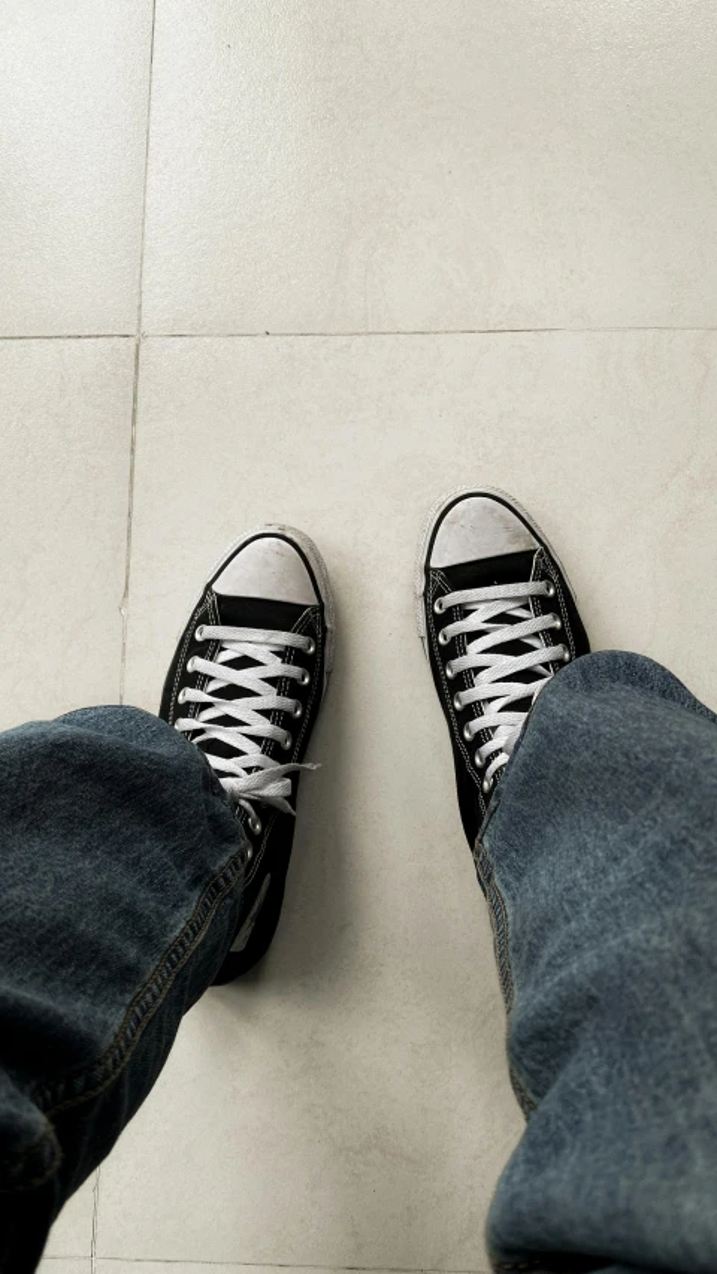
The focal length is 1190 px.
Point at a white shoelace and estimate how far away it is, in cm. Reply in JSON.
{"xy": [247, 713], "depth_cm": 74.2}
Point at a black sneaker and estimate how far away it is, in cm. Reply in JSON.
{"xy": [254, 701], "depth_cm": 74.4}
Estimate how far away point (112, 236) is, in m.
0.788
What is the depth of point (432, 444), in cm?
75.6
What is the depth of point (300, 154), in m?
0.779
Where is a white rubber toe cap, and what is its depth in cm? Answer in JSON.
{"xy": [268, 574], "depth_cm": 74.7}
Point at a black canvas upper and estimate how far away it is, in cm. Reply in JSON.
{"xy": [299, 731], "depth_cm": 74.5}
